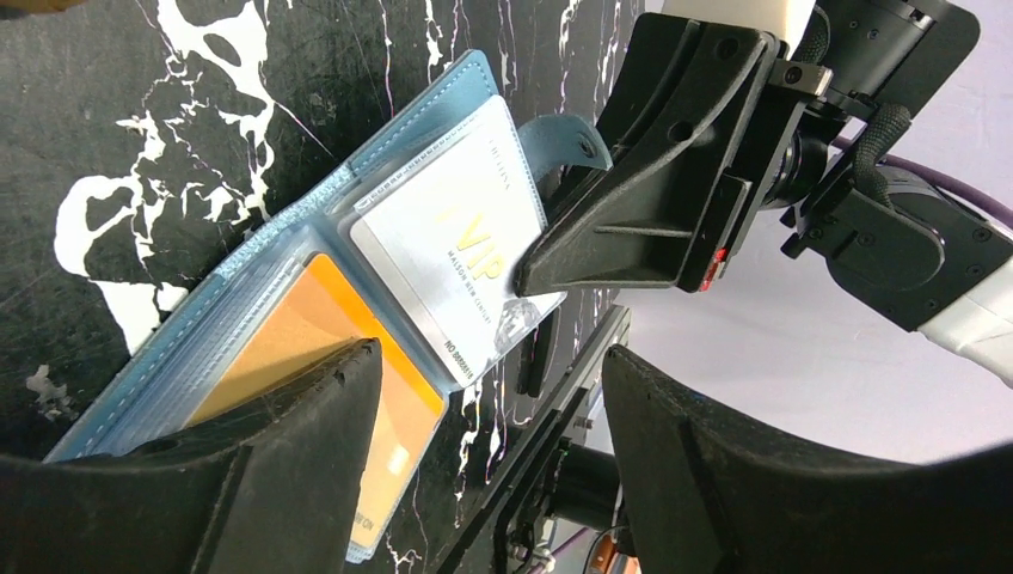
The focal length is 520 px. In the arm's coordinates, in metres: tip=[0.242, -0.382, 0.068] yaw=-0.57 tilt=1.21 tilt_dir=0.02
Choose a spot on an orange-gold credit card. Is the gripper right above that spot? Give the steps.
Orange-gold credit card: at (321, 317)
Spot straight below the gripper: (410, 337)
Error right in the image ≈ -0.034 m
Error up in the image ≈ 0.019 m
Image right, in the arm's axes = (cos(yaw), sin(yaw)) = (cos(-0.57), sin(-0.57)) = (0.842, -0.540)
Image up, in the arm's axes = (-sin(yaw), cos(yaw)) = (0.540, 0.842)
Move = error right * image right + error up * image up = -0.034 * (0.842, -0.540) + 0.019 * (0.540, 0.842) = (-0.018, 0.034) m
New position = tip + move = (0.242, -0.382) + (-0.018, 0.034) = (0.224, -0.348) m
Distance to move = sqrt((-0.018)^2 + 0.034^2) = 0.038 m
Lined up (within 0.02 m)? 0.038 >= 0.02, so no
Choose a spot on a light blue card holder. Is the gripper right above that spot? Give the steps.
Light blue card holder: at (142, 409)
Spot straight below the gripper: (410, 337)
Error right in the image ≈ -0.073 m
Error up in the image ≈ 0.012 m, after correcting for the viewing angle (in raw pixels, the point is below the landing spot)
Image right, in the arm's axes = (cos(yaw), sin(yaw)) = (cos(-0.57), sin(-0.57)) = (0.842, -0.540)
Image up, in the arm's axes = (-sin(yaw), cos(yaw)) = (0.540, 0.842)
Move = error right * image right + error up * image up = -0.073 * (0.842, -0.540) + 0.012 * (0.540, 0.842) = (-0.055, 0.050) m
New position = tip + move = (0.242, -0.382) + (-0.055, 0.050) = (0.187, -0.332) m
Distance to move = sqrt((-0.055)^2 + 0.050^2) = 0.074 m
Lined up (within 0.02 m)? 0.074 >= 0.02, so no
